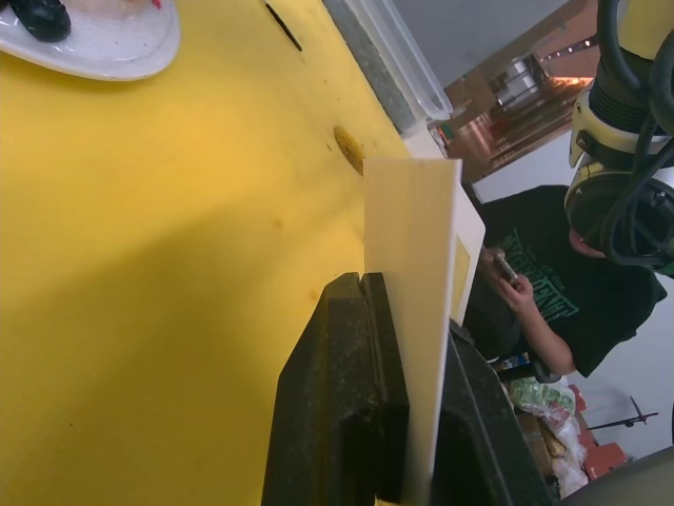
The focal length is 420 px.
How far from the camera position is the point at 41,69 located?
12.6cm

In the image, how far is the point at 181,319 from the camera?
12.5 cm

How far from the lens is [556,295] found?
1.015 m

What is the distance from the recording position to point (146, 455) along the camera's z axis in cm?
10.2

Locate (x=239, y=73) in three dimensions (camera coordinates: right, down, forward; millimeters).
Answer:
(-53, -95, 215)

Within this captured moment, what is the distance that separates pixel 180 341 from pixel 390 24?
1.604 ft

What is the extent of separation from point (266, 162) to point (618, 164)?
20.9cm

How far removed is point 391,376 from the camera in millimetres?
61

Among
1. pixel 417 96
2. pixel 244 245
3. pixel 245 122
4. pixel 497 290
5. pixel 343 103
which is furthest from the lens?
pixel 497 290

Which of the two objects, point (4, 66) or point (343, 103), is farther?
point (343, 103)

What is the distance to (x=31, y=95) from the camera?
0.120m

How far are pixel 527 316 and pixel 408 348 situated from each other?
101.7cm

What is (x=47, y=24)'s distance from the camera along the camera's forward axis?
11.4 centimetres

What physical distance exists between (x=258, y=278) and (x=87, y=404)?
0.074 m

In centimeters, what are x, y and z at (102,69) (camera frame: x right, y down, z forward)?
(-7.5, -5.9, 12.9)

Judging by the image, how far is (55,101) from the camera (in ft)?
0.409

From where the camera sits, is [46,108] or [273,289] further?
[273,289]

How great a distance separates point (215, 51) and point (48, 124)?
11.0 centimetres

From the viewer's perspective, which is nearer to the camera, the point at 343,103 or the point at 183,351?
the point at 183,351

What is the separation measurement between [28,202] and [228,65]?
0.135 metres

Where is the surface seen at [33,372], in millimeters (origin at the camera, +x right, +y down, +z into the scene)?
(-67, 25, 90)

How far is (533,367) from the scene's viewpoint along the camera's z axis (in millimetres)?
1046

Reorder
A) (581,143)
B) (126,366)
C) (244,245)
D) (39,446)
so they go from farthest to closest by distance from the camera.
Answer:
(581,143) > (244,245) > (126,366) > (39,446)
